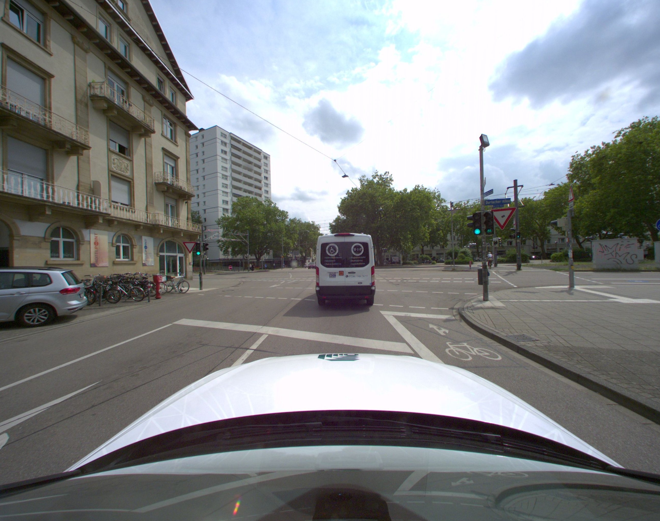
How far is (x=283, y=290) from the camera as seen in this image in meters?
14.0

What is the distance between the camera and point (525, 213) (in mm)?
62360

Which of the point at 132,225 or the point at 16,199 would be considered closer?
the point at 16,199

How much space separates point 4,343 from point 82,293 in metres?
2.54

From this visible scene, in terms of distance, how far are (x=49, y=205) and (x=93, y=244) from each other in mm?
3531

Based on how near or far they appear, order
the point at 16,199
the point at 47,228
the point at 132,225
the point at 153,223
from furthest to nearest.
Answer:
the point at 153,223
the point at 132,225
the point at 47,228
the point at 16,199

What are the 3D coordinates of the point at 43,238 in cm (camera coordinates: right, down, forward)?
(-1422, -108, 1266)

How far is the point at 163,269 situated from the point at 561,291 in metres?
26.1

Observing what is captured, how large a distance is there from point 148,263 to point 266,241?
2054 inches

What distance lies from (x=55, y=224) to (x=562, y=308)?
21.8 m

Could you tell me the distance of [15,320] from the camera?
700 cm

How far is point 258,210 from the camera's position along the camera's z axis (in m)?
67.9

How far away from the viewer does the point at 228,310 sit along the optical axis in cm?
875

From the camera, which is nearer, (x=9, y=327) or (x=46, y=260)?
(x=9, y=327)

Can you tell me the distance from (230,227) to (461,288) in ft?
225

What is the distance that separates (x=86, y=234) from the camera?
14.8 meters

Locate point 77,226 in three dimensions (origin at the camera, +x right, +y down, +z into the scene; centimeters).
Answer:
(-1422, -188, 1428)

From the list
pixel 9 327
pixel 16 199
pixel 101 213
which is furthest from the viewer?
pixel 101 213

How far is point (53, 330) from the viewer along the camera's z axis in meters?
7.01

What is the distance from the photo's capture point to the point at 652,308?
5971mm

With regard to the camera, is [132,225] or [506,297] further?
[132,225]

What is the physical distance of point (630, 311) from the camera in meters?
5.79

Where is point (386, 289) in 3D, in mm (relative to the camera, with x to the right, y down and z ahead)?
(2941, 1472, 12746)
